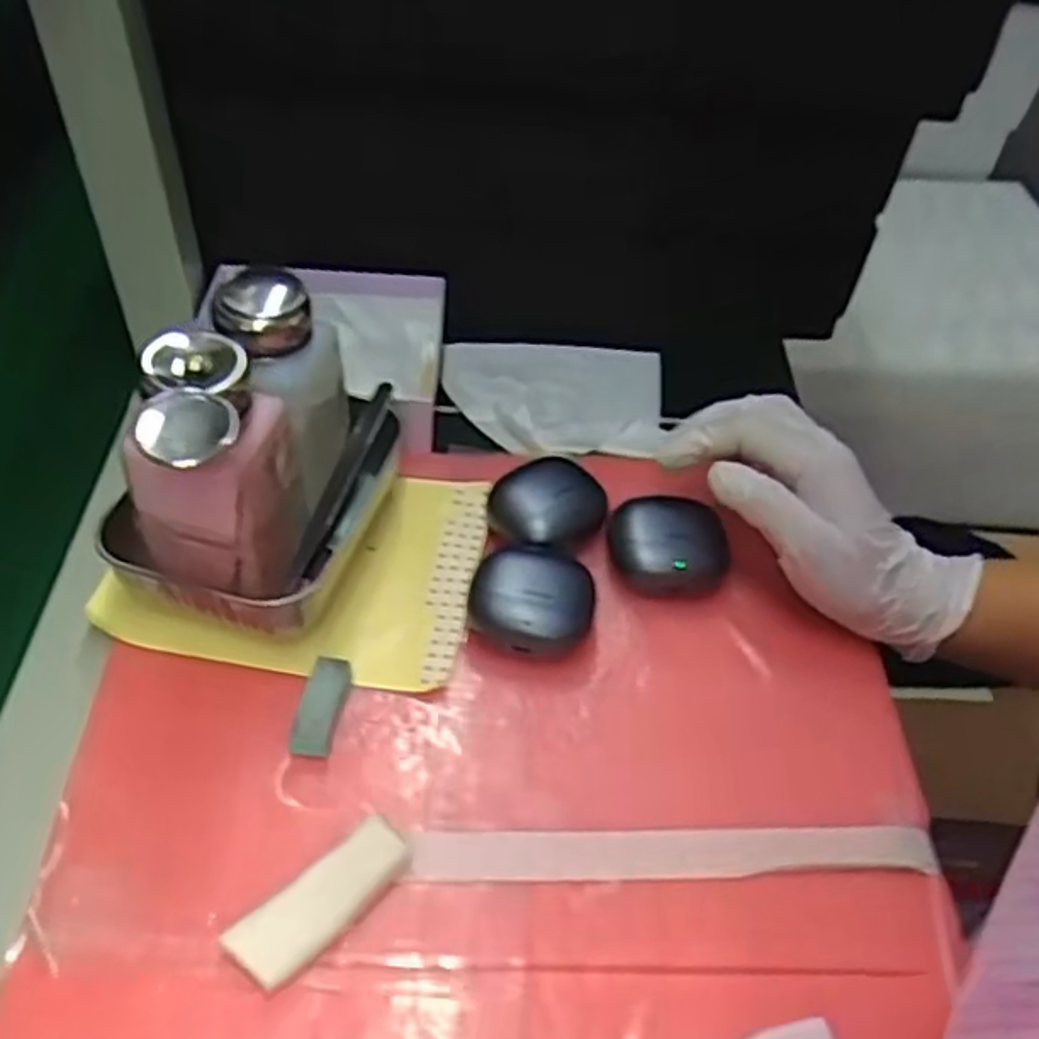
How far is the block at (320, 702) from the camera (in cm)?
39.8
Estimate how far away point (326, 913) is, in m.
0.348
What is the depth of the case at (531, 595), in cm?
43.8
